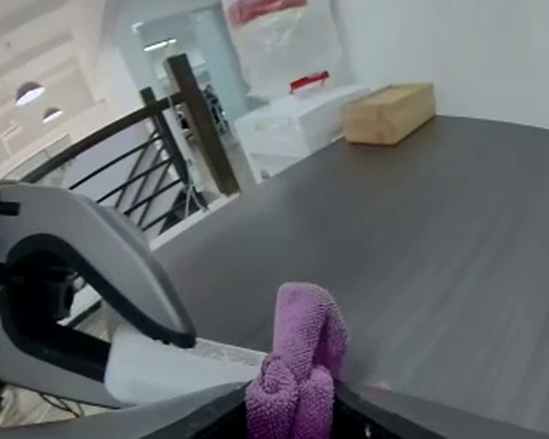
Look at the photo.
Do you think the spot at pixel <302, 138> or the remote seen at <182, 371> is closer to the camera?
the remote seen at <182, 371>

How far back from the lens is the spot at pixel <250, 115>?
about 72.5 centimetres

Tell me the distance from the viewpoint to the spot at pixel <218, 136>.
about 208.3 centimetres

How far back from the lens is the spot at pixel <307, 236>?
about 31.4 centimetres

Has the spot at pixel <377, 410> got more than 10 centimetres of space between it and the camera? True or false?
false

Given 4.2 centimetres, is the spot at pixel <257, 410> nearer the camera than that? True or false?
false

